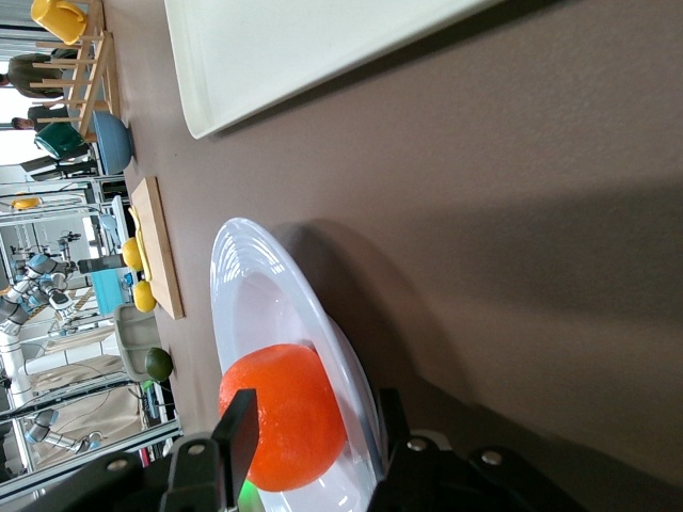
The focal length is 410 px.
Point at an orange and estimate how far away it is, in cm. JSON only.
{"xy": [302, 434], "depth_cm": 18.0}
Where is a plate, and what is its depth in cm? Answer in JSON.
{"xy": [264, 303], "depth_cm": 26.2}
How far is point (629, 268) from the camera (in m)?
0.091
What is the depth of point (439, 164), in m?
0.134
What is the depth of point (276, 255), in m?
0.179
